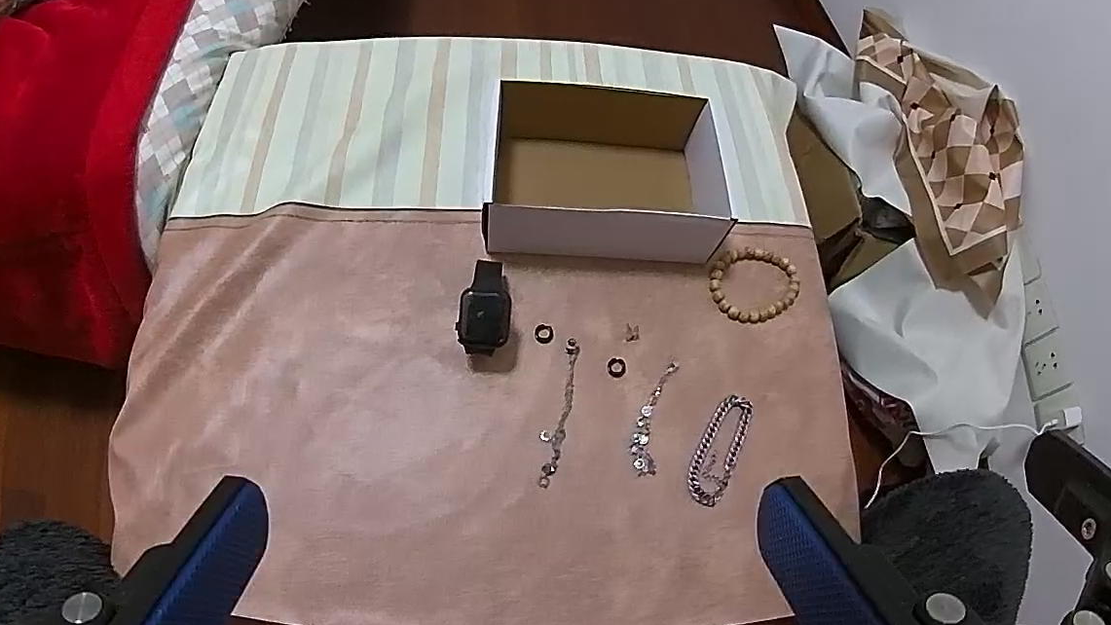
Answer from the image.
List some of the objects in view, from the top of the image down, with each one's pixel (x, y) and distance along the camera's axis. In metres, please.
- brown checkered bag: [959, 161], 0.703 m
- white cardboard box: [585, 170], 0.495 m
- black smartwatch: [483, 322], 0.391 m
- silver charm bracelet: [643, 460], 0.401 m
- silver charm bracelet: [705, 488], 0.395 m

